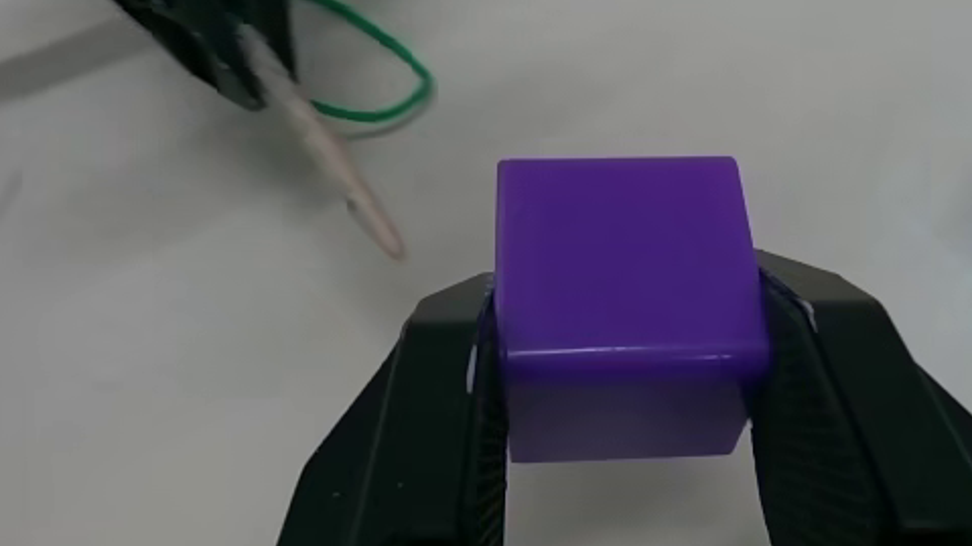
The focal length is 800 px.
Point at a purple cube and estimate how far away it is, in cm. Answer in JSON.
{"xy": [628, 281], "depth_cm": 8.4}
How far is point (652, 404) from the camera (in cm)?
8.6
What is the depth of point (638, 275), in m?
0.085
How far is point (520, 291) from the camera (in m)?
0.084
